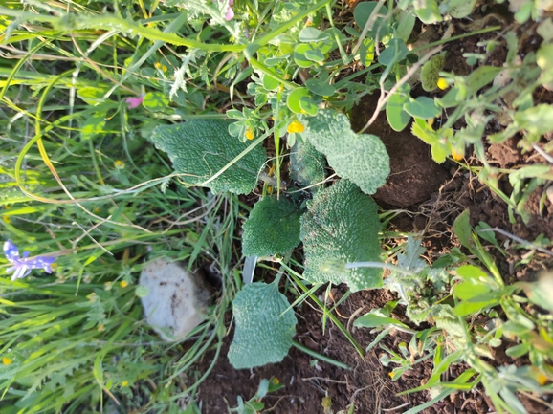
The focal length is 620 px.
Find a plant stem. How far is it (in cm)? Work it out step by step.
Pixel: (320, 356)
Edges: (292, 343), (349, 369)
Size in pixels = √((349 − 292)² + (369 − 343)²) = 63 px
Physical size ≈ 4.6 cm
Depth = focal length × physical size / size in pixels = 620 × 4.6 / 63 = 45.3 cm
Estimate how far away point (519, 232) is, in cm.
34.6
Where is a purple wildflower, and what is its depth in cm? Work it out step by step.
Pixel: (25, 261)
Edges: (4, 253), (51, 269)
Size in pixels = √((51 − 4)² + (269 − 253)²) = 50 px
Physical size ≈ 3.7 cm
Depth = focal length × physical size / size in pixels = 620 × 3.7 / 50 = 45.9 cm
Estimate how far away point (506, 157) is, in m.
0.35
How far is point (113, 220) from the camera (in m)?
0.49
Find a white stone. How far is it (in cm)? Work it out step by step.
Pixel: (172, 298)
Edges: (159, 258), (185, 336)
Size in pixels = √((185 − 159)² + (336 − 258)²) = 82 px
Physical size ≈ 6.8 cm
Depth = focal length × physical size / size in pixels = 620 × 6.8 / 82 = 51.4 cm
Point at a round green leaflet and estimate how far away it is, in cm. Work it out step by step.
Pixel: (398, 110)
Edges: (395, 130), (401, 88)
Size in pixels = √((401 − 395)² + (130 − 88)²) = 42 px
Physical size ≈ 2.4 cm
Depth = focal length × physical size / size in pixels = 620 × 2.4 / 42 = 35.4 cm
